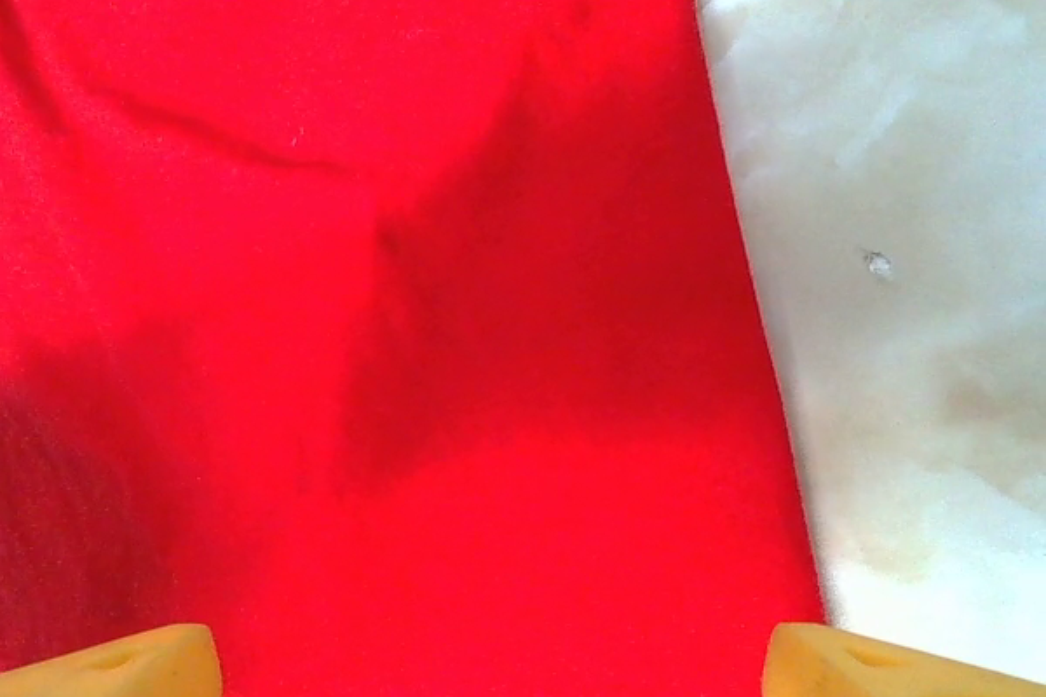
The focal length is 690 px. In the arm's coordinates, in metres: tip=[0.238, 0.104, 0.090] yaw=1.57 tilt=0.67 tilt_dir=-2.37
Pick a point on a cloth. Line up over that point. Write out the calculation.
Cloth: pixel (366, 324)
Where the gripper would land: (653, 548)
Offset right in the picture: about -0.081 m
Offset up in the picture: about 0.058 m
Picture right, in the arm's axes = (cos(yaw), sin(yaw)) = (cos(1.57), sin(1.57)) = (0.001, 1.000)
Picture up, in the arm's axes = (-sin(yaw), cos(yaw)) = (-1.000, 0.001)
Move = offset right * picture right + offset up * picture up = -0.081 * (0.001, 1.000) + 0.058 * (-1.000, 0.001) = (-0.058, -0.081) m
Goal = tip + move = (0.238, 0.104) + (-0.058, -0.081) = (0.180, 0.023) m
Length of the move = sqrt((-0.058)^2 + (-0.081)^2) = 0.100 m
Already lined up (within 0.02 m)? 0.100 >= 0.02, so no
